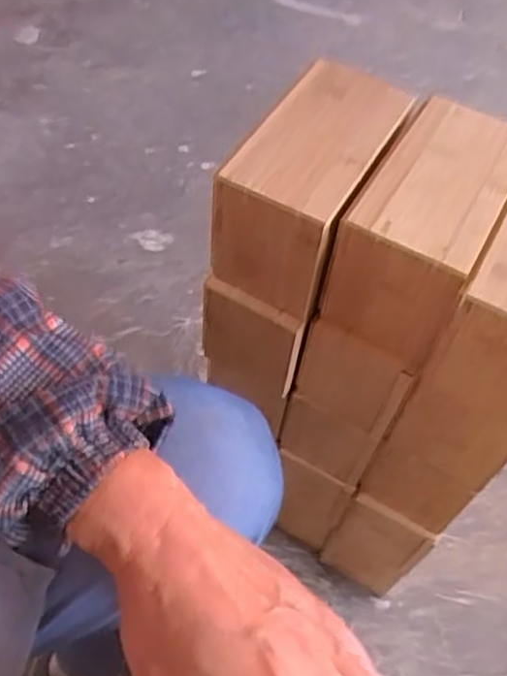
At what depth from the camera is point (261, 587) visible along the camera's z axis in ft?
1.074

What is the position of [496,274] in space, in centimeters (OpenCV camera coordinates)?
(13.9, -3.7, 40.9)

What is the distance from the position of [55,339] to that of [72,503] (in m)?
0.076

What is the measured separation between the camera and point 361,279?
45.6 centimetres

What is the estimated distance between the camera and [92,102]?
3.934 feet

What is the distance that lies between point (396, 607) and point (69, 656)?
368 millimetres

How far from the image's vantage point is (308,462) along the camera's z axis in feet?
2.145

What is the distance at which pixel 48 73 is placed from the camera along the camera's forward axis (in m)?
1.209

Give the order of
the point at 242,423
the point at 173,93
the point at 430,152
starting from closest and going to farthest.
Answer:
the point at 242,423 → the point at 430,152 → the point at 173,93

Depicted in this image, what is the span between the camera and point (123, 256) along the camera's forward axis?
103.0 cm

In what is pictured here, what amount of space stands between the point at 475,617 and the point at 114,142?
86.5 centimetres

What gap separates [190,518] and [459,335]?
0.667 ft

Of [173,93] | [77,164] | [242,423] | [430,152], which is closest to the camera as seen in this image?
[242,423]

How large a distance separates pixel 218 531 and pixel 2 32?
1288 mm

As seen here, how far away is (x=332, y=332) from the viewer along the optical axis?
0.505 metres

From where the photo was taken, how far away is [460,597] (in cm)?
81.1

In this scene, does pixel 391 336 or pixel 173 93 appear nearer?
pixel 391 336

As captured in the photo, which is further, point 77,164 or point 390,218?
point 77,164

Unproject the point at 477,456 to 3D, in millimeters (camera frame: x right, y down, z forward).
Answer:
(160, 84, 519)

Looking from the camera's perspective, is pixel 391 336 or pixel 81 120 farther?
pixel 81 120

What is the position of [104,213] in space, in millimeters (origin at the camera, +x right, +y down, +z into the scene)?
(-232, -193, 1068)

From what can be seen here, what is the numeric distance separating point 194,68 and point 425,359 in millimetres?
984

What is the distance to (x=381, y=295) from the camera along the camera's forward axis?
45.6 cm
